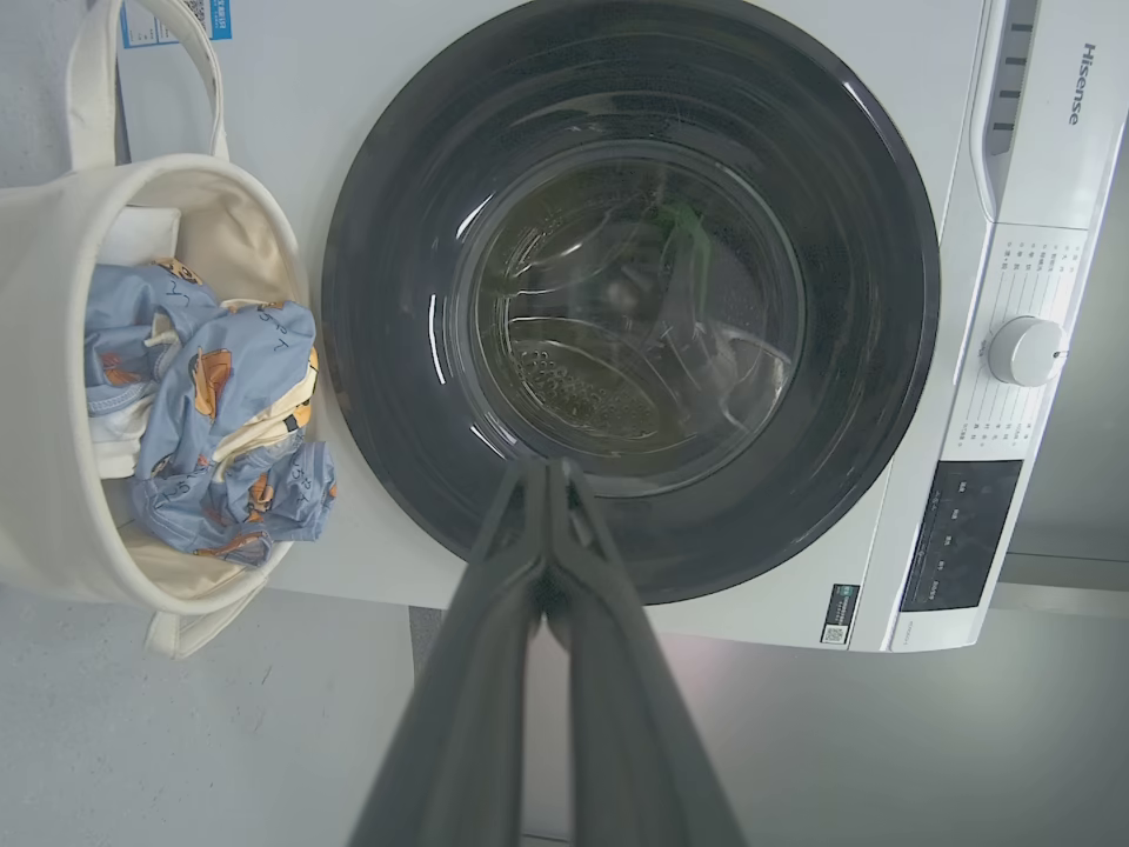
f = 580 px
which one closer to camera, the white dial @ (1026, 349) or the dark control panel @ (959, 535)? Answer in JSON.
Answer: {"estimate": "white dial"}
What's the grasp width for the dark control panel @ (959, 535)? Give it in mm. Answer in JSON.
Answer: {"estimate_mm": 77}
